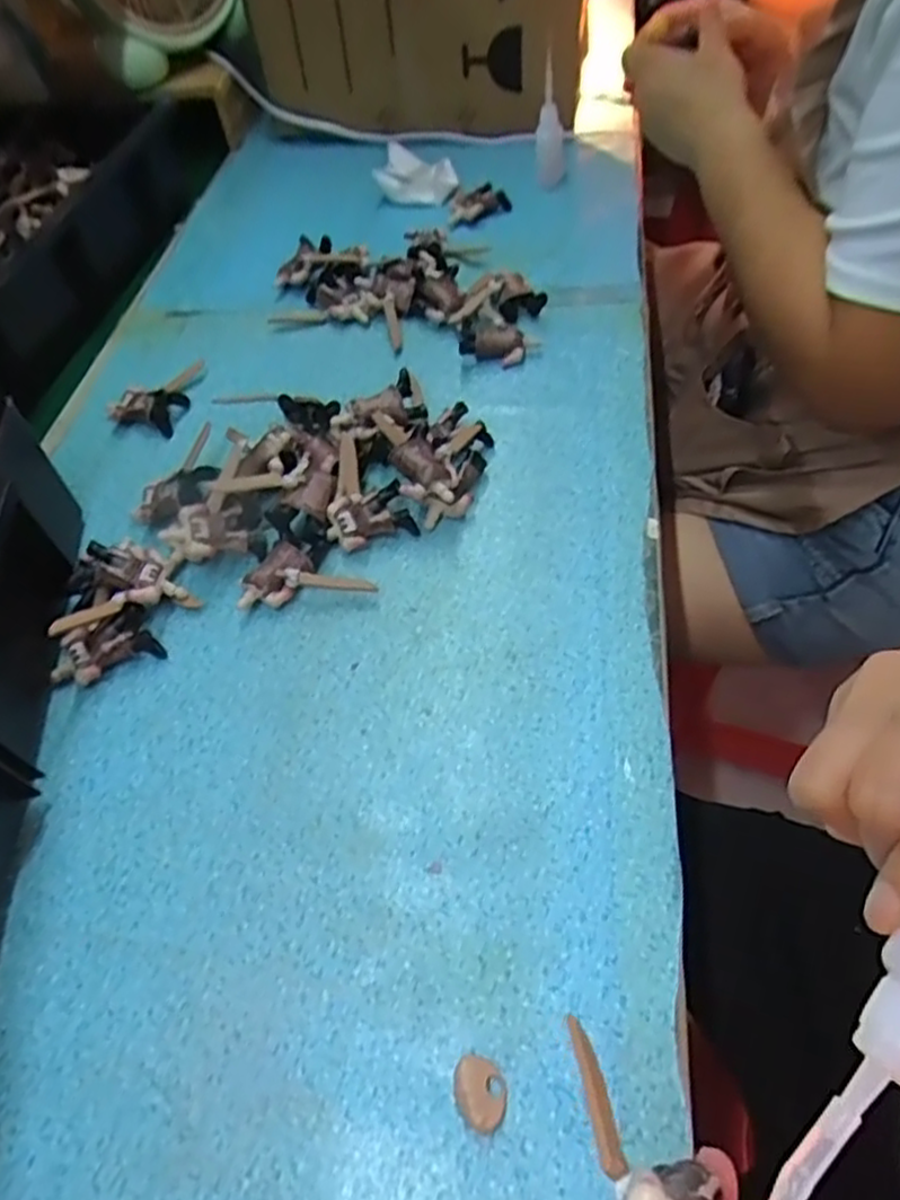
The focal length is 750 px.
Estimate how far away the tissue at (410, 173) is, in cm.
70.2
